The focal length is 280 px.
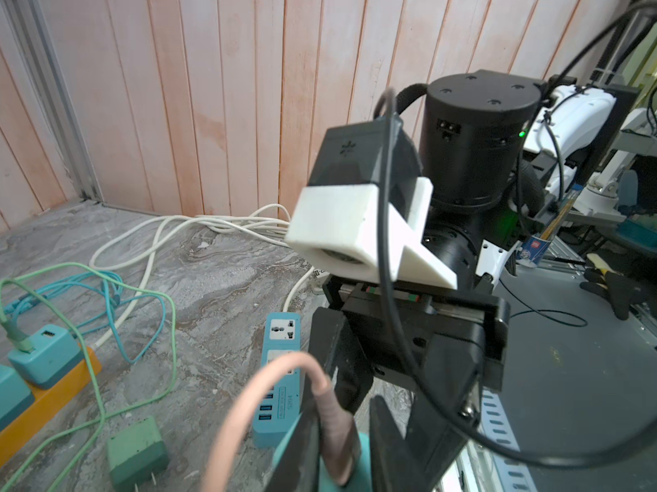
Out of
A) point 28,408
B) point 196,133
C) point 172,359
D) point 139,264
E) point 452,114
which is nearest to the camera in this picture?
point 452,114

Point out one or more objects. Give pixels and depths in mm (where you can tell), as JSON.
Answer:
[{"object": "blue power strip", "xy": [281, 387]}, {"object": "pink plug", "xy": [333, 425], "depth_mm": 83}]

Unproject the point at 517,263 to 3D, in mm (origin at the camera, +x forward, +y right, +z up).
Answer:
(655, 470, -40)

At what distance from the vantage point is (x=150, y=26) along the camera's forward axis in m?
0.514

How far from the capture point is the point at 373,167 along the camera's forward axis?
83 millimetres

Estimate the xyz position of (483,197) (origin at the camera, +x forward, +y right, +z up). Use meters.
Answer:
(0.153, 0.089, 0.026)

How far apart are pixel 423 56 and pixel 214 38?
375mm

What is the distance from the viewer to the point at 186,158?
629mm

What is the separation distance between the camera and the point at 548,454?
12.39 inches

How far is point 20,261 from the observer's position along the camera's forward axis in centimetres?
47.6

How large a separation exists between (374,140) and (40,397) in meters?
0.388

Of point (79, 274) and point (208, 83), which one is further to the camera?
point (208, 83)

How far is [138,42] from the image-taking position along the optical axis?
1.729 ft

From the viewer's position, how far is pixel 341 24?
1.592 ft

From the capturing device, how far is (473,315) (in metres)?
0.122

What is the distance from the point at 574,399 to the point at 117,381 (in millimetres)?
613

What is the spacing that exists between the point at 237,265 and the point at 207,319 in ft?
0.417

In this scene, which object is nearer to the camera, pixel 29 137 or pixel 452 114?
pixel 452 114
